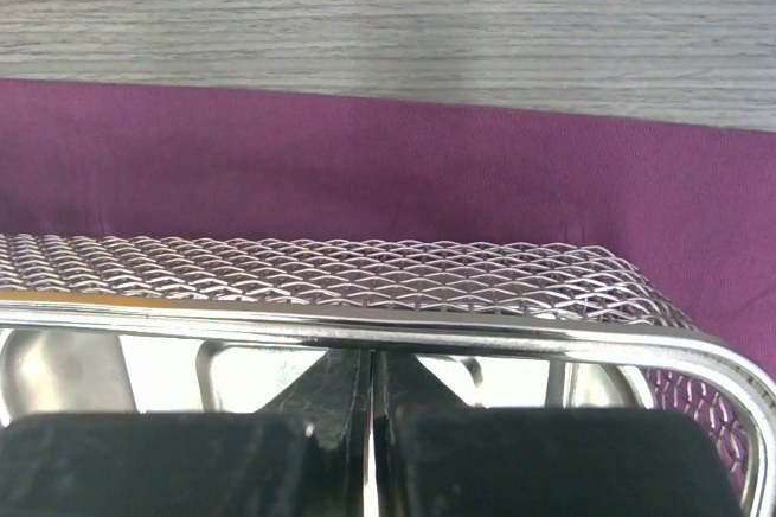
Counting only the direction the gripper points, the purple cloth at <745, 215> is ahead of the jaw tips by 16 millimetres.
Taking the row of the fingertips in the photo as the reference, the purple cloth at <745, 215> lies above it.
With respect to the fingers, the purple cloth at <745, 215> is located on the right.
